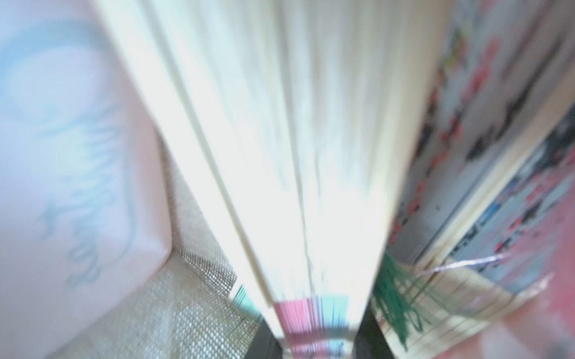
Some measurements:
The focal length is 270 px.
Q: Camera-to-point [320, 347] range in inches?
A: 3.2in.
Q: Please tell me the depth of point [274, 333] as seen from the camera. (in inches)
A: 3.1in.
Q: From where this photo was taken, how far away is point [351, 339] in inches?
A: 3.2in.
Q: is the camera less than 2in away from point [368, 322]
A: Nope.
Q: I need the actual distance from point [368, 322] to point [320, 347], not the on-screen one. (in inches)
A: 0.6in.
